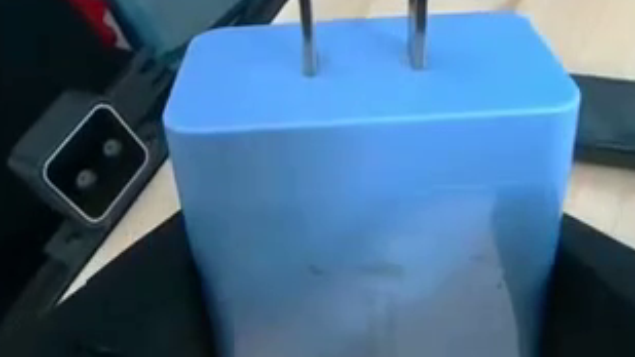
The point at column 325, row 241 is at a depth of 8 centimeters.
The point at column 208, row 228 and the blue plug block at column 360, row 212 are 2 centimeters apart.
The 3D distance between the point at column 537, row 58 and the point at column 424, row 280 comes to 3 centimeters.
From the viewpoint of this photo, the point at column 537, row 58 is 8 centimeters away.
The point at column 531, row 218 is at a depth of 8 centimeters.
The blue plug block at column 360, row 212 is at a depth of 8 centimeters.
